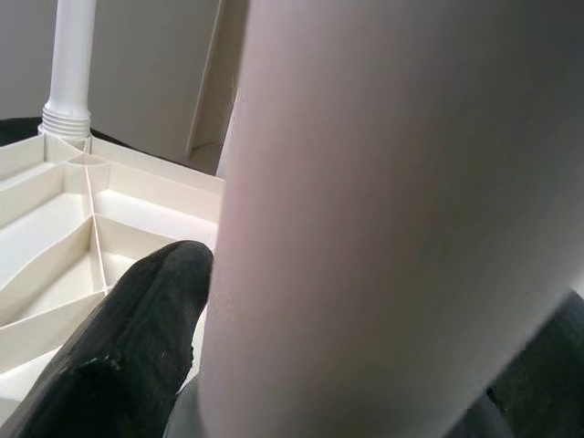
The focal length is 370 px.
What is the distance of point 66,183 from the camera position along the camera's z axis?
317 millimetres

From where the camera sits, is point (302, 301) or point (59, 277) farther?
point (59, 277)

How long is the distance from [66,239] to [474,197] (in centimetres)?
24.4

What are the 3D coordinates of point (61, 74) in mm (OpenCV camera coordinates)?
(-253, -154, 403)

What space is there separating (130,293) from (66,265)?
196 millimetres

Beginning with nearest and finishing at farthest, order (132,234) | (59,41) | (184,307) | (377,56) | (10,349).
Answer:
(377,56)
(184,307)
(10,349)
(132,234)
(59,41)

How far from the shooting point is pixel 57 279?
0.215 metres

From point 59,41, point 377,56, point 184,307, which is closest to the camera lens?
point 377,56

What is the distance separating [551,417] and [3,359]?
0.194 m

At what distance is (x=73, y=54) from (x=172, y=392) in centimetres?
44.7

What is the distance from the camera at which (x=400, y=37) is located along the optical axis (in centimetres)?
4.4

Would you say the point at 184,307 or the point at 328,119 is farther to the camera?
the point at 184,307

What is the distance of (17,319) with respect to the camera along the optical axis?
0.592 feet

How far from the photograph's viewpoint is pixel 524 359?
66mm

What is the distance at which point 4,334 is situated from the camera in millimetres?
158

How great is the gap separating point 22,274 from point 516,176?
22.5 cm

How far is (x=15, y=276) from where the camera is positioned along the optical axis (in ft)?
0.608

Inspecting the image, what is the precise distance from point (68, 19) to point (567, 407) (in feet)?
1.607

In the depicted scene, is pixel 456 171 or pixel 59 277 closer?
pixel 456 171

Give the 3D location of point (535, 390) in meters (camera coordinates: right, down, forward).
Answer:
(0.042, 0.030, 0.064)

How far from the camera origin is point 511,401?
0.067m

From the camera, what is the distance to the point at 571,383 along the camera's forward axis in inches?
2.32

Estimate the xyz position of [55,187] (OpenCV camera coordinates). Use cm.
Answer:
(-19.7, -2.3, 30.5)
